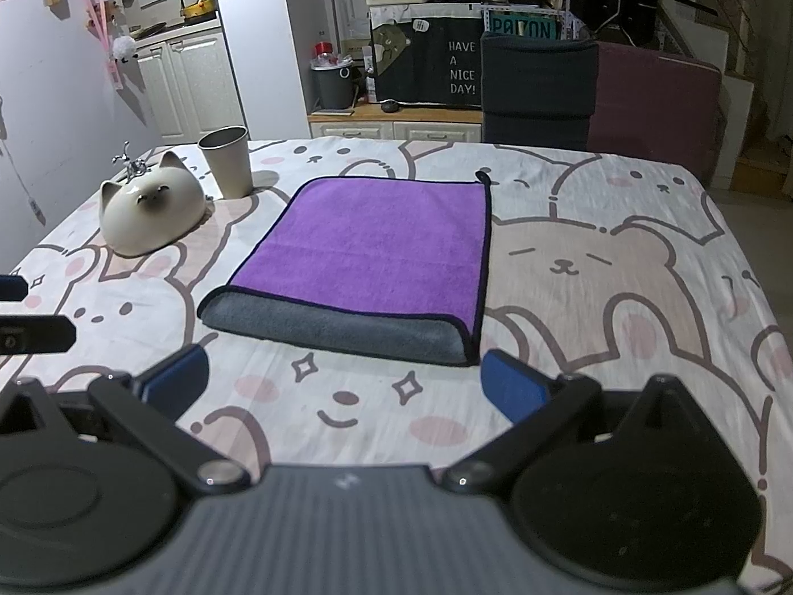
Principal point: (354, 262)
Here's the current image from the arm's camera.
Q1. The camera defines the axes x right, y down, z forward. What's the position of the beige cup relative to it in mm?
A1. (-187, -165, 624)

